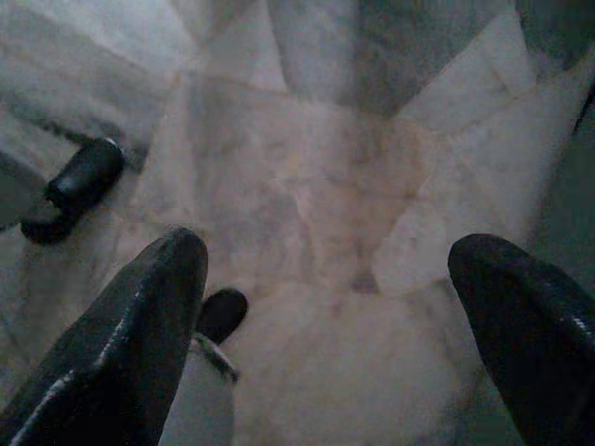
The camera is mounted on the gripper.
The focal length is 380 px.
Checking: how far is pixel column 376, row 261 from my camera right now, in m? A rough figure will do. 0.70 m
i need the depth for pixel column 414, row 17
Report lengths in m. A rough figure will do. 0.69 m
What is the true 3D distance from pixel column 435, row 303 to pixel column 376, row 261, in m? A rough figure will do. 0.14 m
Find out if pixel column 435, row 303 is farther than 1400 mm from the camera no
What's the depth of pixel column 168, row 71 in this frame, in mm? 630 mm
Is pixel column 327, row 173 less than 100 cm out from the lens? yes
